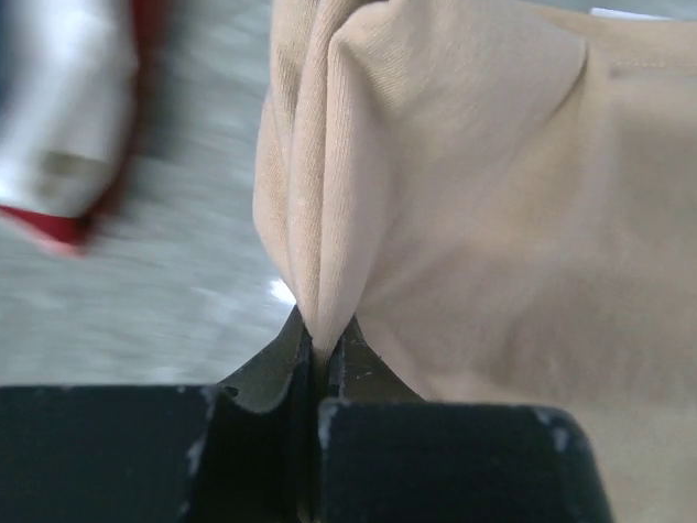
Q: What's the distance to the point at (94, 132) from the camera position? Report lengths in millimetres.
A: That's 188 mm.
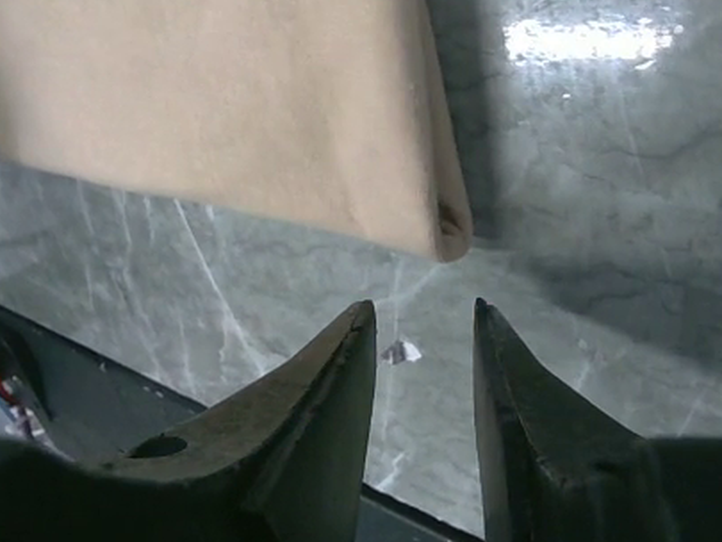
Q: What's the distance to the point at (551, 61) from the camera position? Report lengths in millimetres.
A: That's 122 mm.
